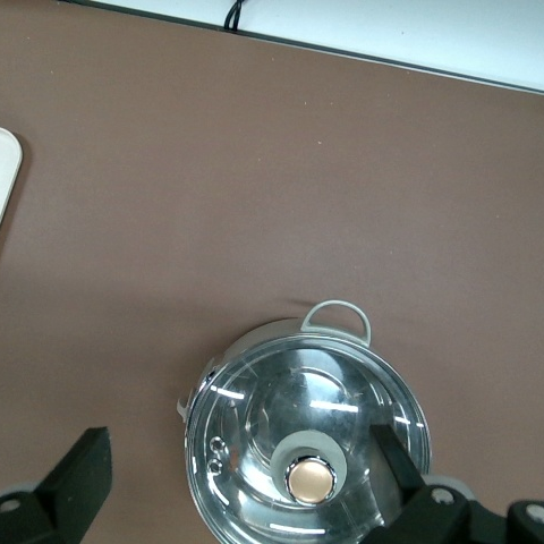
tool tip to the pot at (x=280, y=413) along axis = 14 inches
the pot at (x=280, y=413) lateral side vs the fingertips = Right
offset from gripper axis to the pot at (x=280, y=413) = Right by 1 inch; down by 6 inches
